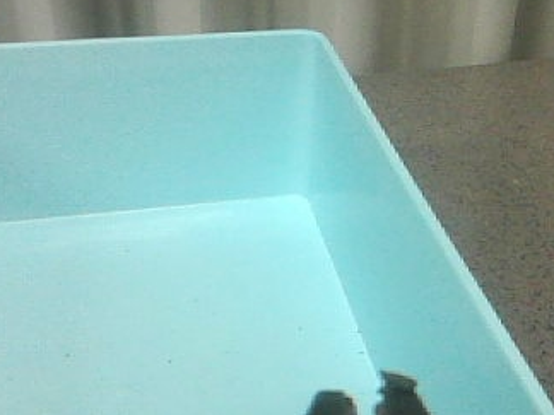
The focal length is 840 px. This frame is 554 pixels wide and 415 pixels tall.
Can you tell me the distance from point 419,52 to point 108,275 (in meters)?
0.35

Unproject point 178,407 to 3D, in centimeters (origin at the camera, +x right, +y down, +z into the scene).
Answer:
(-4.1, 8.4, 35.5)

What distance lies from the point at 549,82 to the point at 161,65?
34.3 centimetres

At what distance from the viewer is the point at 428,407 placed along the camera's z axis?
0.30 metres

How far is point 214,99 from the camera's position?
46.1cm

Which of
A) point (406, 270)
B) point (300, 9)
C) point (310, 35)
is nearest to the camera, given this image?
point (406, 270)

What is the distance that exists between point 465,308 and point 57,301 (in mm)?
225

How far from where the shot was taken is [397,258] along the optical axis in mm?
332

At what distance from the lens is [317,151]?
46.4 cm

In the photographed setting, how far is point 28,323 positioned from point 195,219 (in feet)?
0.37

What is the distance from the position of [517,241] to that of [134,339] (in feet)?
0.71

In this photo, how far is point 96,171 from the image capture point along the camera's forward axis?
0.47 m

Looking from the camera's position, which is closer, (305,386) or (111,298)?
(305,386)

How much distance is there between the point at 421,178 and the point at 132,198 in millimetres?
175

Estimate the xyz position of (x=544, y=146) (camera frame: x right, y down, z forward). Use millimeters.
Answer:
(183, -42, 564)

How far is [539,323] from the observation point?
403 mm

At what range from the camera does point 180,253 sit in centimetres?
44.9

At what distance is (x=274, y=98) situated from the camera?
465mm

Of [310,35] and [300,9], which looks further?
[300,9]

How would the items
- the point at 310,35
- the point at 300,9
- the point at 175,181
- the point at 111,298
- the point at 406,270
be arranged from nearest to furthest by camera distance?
the point at 406,270 → the point at 111,298 → the point at 310,35 → the point at 175,181 → the point at 300,9

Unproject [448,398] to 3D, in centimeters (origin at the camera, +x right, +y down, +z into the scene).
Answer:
(5.8, 6.5, 28.0)

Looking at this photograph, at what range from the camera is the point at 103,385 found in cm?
36.7

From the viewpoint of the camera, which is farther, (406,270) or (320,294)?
(320,294)
